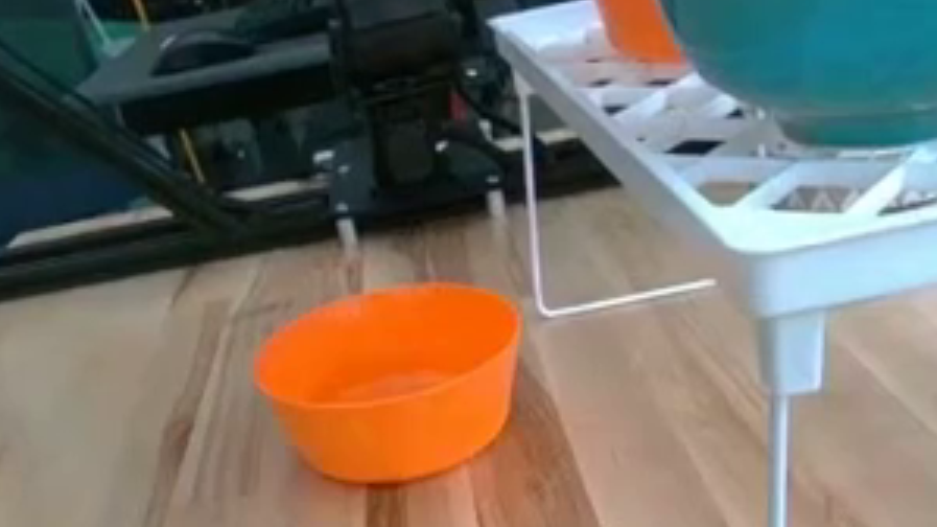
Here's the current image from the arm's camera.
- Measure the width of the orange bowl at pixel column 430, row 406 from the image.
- 101 millimetres
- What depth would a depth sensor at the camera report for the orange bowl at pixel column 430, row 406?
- 405 millimetres
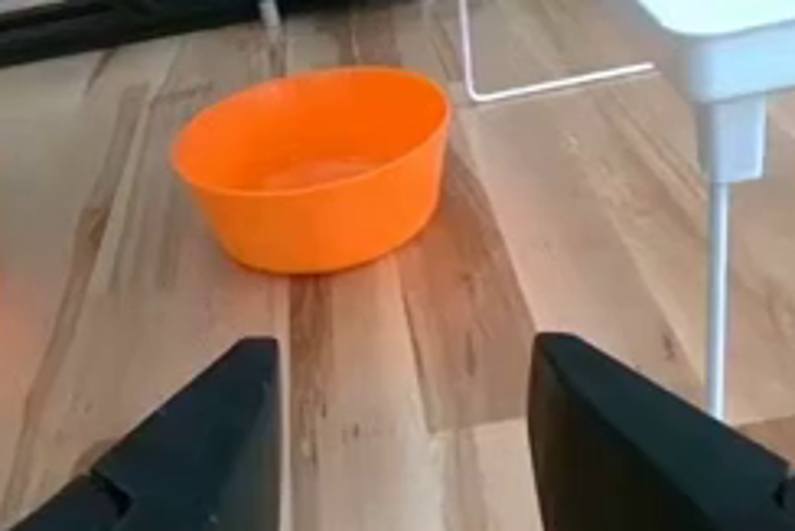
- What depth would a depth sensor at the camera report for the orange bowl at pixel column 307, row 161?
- 506 millimetres
